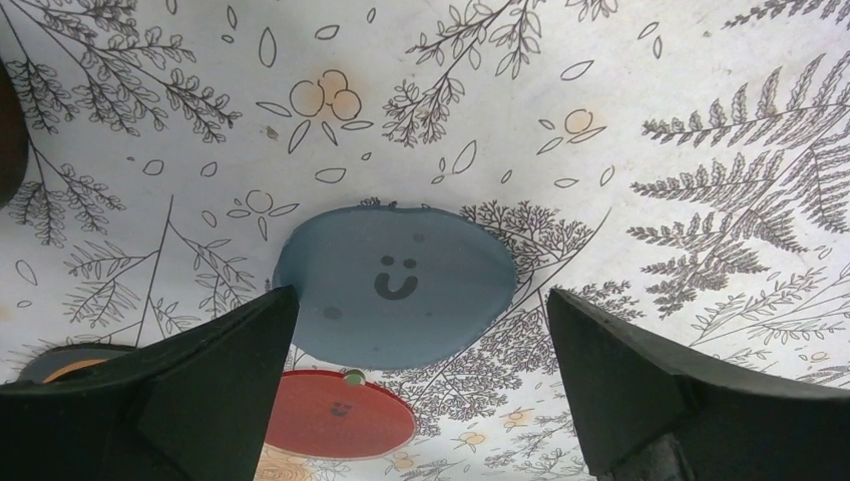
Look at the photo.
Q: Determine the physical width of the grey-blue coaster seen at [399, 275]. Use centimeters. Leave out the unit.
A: 7.7
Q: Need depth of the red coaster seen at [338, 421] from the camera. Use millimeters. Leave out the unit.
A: 211
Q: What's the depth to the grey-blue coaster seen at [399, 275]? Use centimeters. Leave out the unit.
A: 14.5
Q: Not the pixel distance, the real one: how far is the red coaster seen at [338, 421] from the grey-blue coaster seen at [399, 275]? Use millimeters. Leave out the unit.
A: 107
